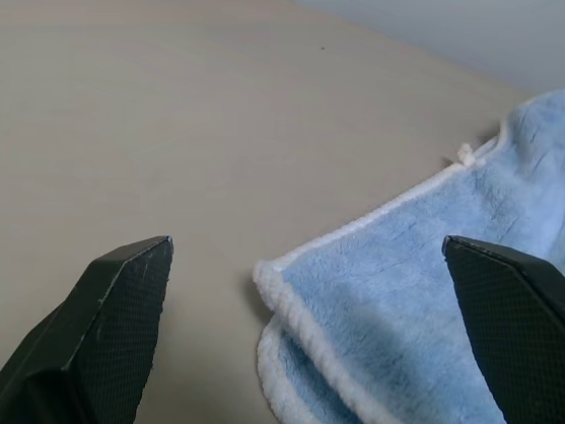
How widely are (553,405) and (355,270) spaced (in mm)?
103

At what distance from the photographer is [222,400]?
4.59 inches

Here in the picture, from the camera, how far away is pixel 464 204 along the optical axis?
23.9 cm

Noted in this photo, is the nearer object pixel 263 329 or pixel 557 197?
pixel 263 329

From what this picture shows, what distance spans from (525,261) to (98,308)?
7.8cm

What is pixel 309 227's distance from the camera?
0.659 ft

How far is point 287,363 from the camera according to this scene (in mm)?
127

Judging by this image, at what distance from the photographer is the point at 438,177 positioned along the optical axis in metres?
0.259

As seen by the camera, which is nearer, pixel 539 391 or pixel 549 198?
pixel 539 391

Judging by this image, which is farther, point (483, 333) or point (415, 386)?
point (415, 386)

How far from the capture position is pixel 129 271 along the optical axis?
75 millimetres

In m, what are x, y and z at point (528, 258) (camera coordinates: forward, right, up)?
(0.080, 0.049, -0.009)

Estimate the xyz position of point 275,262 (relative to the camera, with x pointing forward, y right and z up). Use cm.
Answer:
(15.9, -0.3, -2.0)

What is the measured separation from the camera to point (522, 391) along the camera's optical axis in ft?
0.236

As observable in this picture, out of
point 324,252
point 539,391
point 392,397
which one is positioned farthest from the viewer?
point 324,252

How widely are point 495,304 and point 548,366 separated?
17mm

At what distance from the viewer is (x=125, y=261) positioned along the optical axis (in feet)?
0.244

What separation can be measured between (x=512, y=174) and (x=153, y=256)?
10.18 inches

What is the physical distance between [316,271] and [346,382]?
1.95 inches

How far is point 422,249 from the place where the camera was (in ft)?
0.641

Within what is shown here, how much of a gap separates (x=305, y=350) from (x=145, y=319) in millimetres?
63

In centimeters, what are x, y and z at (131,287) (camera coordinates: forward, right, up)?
(7.5, -2.9, -1.4)

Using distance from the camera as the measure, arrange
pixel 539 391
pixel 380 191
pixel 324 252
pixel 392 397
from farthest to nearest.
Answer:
1. pixel 380 191
2. pixel 324 252
3. pixel 392 397
4. pixel 539 391
